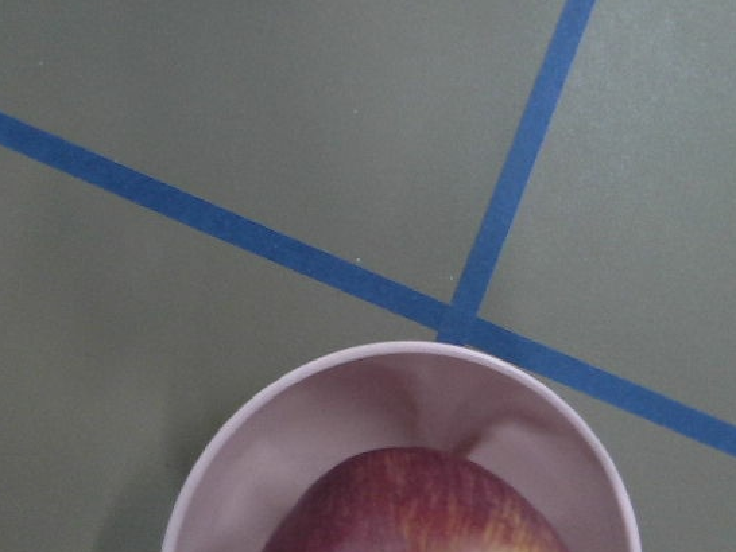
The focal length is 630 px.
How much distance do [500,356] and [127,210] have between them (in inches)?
5.31

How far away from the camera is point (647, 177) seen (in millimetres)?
221

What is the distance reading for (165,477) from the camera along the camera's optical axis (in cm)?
20.4

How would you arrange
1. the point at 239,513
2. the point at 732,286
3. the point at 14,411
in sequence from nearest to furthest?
1. the point at 239,513
2. the point at 14,411
3. the point at 732,286

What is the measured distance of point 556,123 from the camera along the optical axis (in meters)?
0.219

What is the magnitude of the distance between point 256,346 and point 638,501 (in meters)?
0.141

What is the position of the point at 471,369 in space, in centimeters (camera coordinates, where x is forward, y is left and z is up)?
(16.7, -2.7, -2.5)

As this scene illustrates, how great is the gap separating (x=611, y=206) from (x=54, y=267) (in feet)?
0.622

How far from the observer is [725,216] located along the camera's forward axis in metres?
0.222

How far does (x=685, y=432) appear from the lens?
21.8 centimetres

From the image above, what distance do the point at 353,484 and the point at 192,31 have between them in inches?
6.18

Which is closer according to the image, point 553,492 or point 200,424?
point 553,492

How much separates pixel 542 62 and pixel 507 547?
0.161 meters

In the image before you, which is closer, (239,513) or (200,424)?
(239,513)

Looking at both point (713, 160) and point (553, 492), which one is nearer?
point (553, 492)

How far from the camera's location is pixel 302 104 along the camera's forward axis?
8.38 inches

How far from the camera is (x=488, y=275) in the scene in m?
0.215

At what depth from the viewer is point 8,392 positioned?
20.2 cm

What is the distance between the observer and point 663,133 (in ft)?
0.728

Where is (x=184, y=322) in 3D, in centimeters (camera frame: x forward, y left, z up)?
(20.7, 6.1, -1.5)

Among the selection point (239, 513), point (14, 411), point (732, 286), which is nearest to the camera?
point (239, 513)

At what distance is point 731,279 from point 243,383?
174mm

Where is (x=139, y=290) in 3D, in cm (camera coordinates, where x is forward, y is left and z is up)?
(20.6, 7.6, -0.5)
